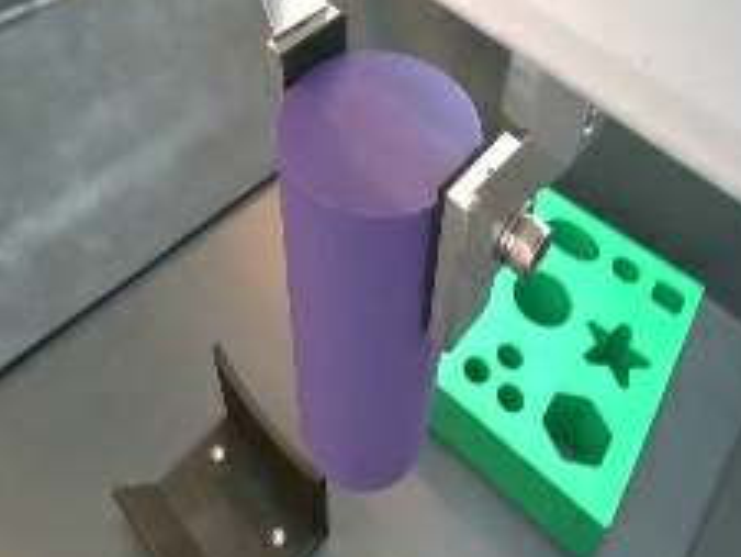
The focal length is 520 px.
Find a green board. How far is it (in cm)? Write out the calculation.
Position in the image: (554, 393)
Opposite edges: (500, 485), (643, 248)
Span in pixels = √((643 − 500)² + (485 − 248)²) = 277 px
Physical span ≈ 23.3 cm
Depth = focal length × physical span / span in pixels = 520 × 23.3 / 277 = 43.7 cm
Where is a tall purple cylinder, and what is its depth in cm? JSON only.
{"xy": [367, 143], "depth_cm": 11.7}
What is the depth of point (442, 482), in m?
0.423
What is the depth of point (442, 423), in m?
0.431
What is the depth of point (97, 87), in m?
0.510
